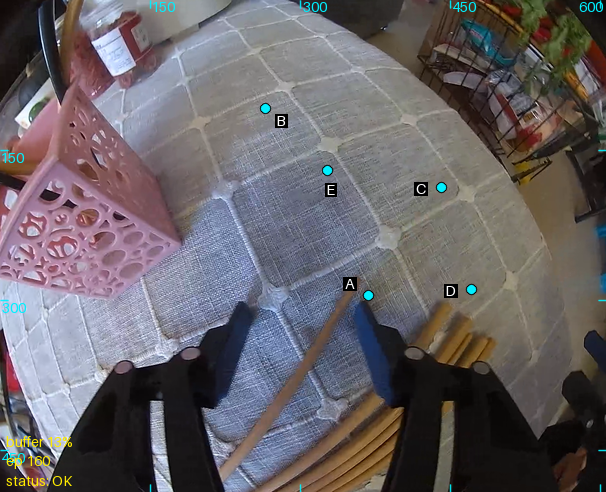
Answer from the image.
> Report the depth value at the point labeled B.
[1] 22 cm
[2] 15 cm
2
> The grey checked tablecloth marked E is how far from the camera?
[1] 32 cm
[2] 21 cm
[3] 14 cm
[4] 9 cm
3
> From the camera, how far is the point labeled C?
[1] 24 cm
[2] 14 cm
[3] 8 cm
2
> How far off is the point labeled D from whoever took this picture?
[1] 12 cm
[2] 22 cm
1
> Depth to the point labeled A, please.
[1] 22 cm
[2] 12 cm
2
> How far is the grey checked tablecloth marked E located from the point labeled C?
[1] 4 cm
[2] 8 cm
2
